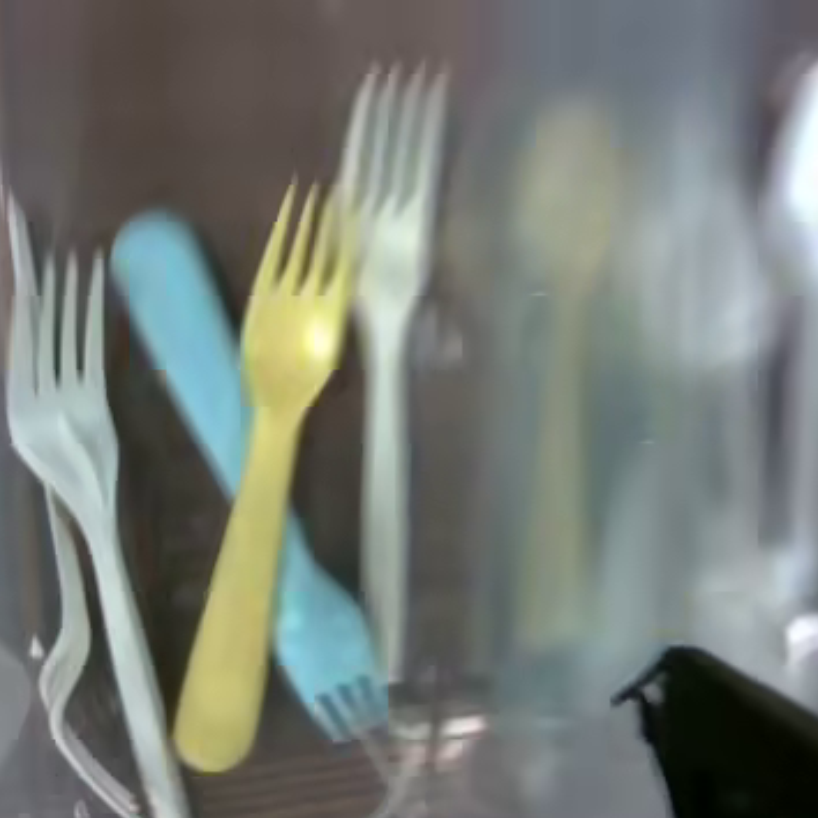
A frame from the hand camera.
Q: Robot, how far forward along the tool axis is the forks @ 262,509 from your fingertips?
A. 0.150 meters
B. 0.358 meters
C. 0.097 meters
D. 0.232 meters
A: C
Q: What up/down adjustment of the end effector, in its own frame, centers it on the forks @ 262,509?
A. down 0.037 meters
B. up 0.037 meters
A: A
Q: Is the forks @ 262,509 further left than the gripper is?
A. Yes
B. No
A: A
